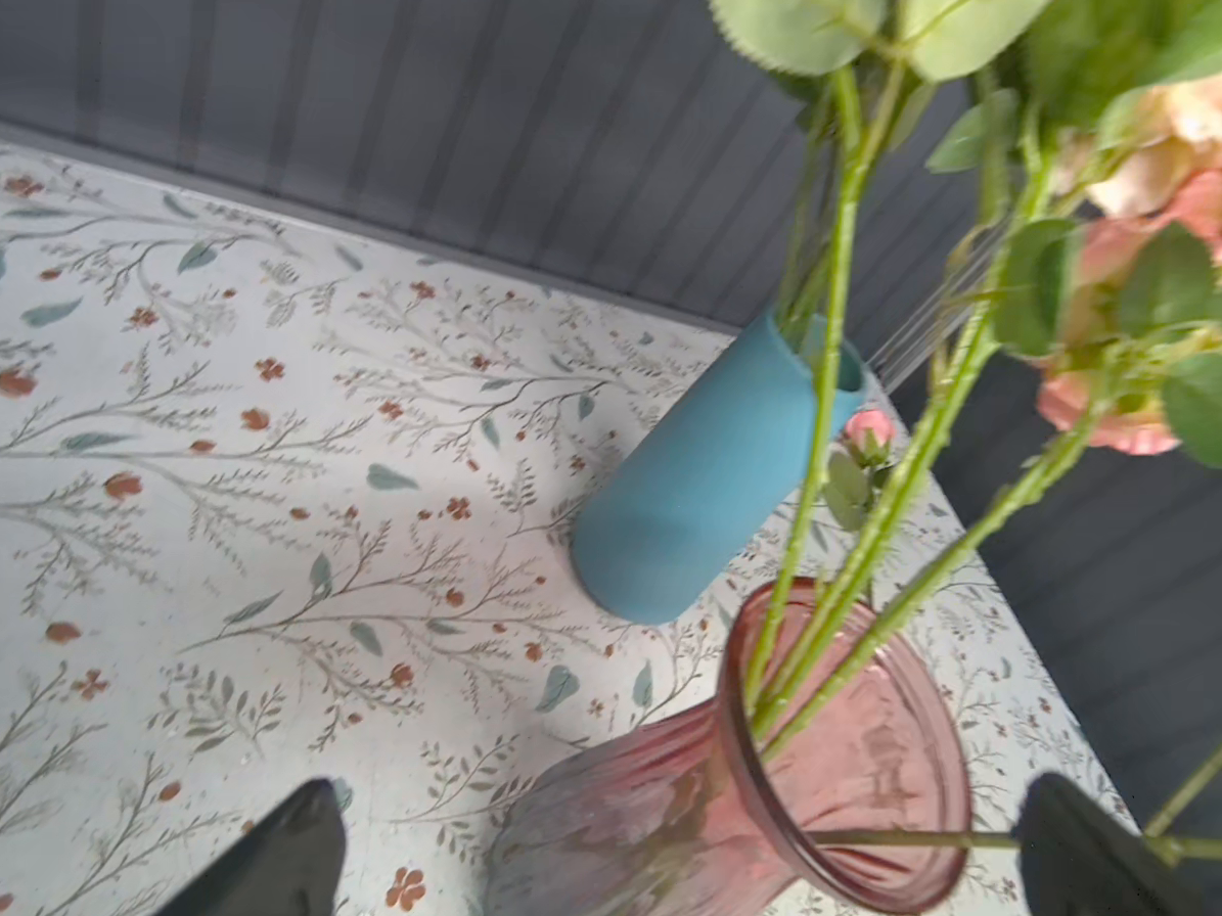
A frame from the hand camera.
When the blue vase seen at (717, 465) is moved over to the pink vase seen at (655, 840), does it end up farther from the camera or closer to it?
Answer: Closer.
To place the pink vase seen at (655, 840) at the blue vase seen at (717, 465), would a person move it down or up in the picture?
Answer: Up.
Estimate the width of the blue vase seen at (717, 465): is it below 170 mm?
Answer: Yes.
